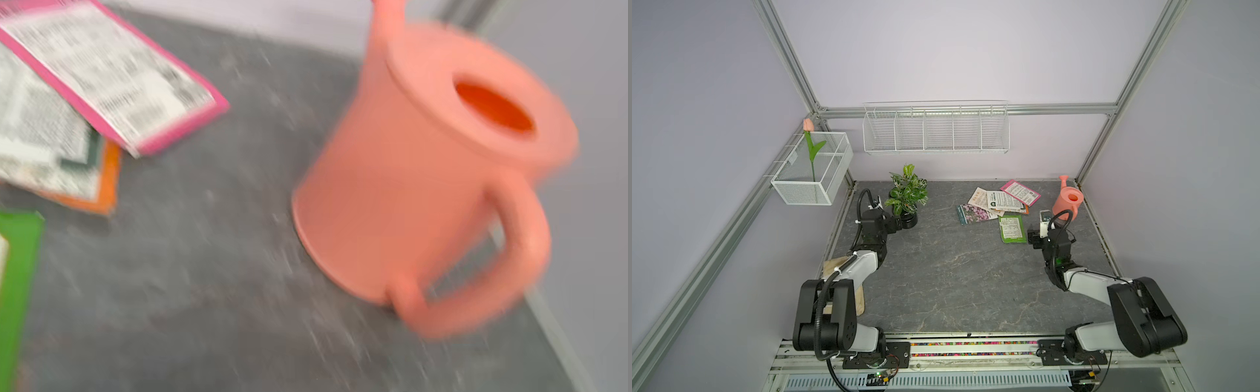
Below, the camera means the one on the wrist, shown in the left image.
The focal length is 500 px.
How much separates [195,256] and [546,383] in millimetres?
208

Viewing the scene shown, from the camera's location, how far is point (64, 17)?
1.125ft

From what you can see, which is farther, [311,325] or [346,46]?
[346,46]

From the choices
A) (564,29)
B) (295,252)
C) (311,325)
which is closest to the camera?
(311,325)

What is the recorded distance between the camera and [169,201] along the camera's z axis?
0.292 m

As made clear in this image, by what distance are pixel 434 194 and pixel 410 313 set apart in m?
0.065

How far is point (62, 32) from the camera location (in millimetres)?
328

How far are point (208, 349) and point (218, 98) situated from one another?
189mm

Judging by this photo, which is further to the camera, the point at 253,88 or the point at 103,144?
the point at 253,88

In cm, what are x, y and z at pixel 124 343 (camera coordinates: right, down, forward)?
(-8.9, 6.5, 22.6)

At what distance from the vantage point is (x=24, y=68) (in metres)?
0.289

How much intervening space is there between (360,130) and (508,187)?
0.225 feet

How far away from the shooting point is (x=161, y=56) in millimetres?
370

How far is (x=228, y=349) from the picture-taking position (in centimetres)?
25.1

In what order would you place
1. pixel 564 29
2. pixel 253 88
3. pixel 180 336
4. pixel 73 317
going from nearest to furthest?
pixel 73 317 → pixel 180 336 → pixel 253 88 → pixel 564 29

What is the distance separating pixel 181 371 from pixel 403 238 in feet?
0.429

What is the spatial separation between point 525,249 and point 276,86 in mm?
235

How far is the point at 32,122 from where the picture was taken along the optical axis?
26.5 cm

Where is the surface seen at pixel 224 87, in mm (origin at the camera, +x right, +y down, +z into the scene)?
(-71, -80, 387)

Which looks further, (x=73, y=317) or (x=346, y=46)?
(x=346, y=46)

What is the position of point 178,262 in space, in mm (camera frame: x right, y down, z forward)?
(-74, 34, 268)

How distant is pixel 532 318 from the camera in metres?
0.369

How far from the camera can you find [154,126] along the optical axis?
0.312 meters
